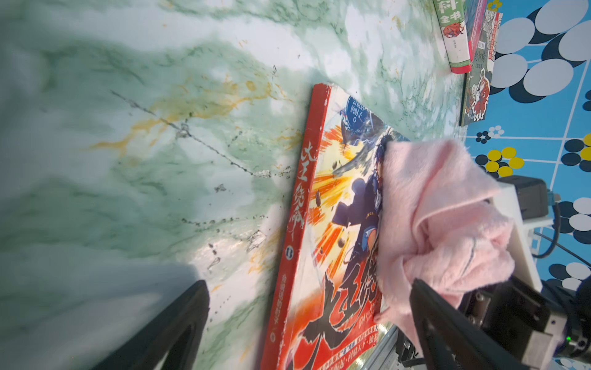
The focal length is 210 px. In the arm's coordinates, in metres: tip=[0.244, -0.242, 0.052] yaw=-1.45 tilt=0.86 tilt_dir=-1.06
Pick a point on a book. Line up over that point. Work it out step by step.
Book: pixel (327, 298)
Spot straight below the gripper: (260, 259)
Error right in the picture ≈ 0.042 m
Error up in the picture ≈ -0.038 m
Picture right, in the arm's axes = (cos(yaw), sin(yaw)) = (cos(-1.45), sin(-1.45)) = (0.121, -0.993)
Picture up, in the arm's axes = (-sin(yaw), cos(yaw)) = (0.993, 0.121)
Move = error right * picture right + error up * picture up = 0.042 * (0.121, -0.993) + (-0.038) * (0.993, 0.121) = (-0.033, -0.046) m
Target = tip + move = (0.244, -0.242) + (-0.033, -0.046) = (0.211, -0.288) m
Length of the move = sqrt((-0.033)^2 + (-0.046)^2) = 0.057 m
Lined up before the move (within 0.02 m)? 0.057 >= 0.02, so no
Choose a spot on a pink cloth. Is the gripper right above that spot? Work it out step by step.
Pink cloth: pixel (444, 233)
Spot straight below the gripper: (260, 259)
Error right in the picture ≈ 0.121 m
Error up in the picture ≈ -0.004 m
Picture right, in the arm's axes = (cos(yaw), sin(yaw)) = (cos(-1.45), sin(-1.45)) = (0.121, -0.993)
Picture up, in the arm's axes = (-sin(yaw), cos(yaw)) = (0.993, 0.121)
Move = error right * picture right + error up * picture up = 0.121 * (0.121, -0.993) + (-0.004) * (0.993, 0.121) = (0.011, -0.121) m
Target = tip + move = (0.244, -0.242) + (0.011, -0.121) = (0.255, -0.363) m
Length of the move = sqrt(0.011^2 + (-0.121)^2) = 0.121 m
Lined up (within 0.02 m)? 0.121 >= 0.02, so no
